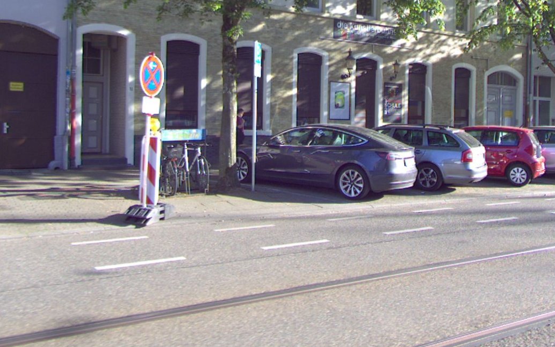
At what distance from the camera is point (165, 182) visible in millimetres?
10281

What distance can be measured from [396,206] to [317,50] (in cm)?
937

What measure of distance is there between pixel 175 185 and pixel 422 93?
1288 cm

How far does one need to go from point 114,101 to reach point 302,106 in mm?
6000

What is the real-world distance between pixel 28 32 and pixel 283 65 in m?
7.45

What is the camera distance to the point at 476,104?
70.7ft

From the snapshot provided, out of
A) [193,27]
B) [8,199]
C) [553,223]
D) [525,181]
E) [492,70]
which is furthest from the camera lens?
[492,70]

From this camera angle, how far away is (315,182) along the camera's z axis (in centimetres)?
1166

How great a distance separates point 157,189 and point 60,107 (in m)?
5.36

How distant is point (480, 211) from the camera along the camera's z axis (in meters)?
8.57

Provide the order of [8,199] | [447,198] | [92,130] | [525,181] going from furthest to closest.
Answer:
[92,130] → [525,181] → [447,198] → [8,199]

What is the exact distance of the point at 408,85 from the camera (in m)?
19.9

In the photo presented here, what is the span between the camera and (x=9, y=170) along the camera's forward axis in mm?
11640

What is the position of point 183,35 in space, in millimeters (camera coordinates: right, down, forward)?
(-2716, -3836, 15025)

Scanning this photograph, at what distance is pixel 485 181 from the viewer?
13052mm

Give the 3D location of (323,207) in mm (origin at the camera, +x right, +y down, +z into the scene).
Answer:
(777, 542, 8973)

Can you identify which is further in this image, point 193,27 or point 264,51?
point 264,51

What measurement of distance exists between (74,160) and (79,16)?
3.57 meters

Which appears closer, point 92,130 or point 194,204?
point 194,204

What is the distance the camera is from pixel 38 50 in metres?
13.2

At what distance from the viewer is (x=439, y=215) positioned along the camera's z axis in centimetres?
824

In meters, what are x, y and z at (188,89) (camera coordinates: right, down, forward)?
(-2.60, -2.36, 15.34)
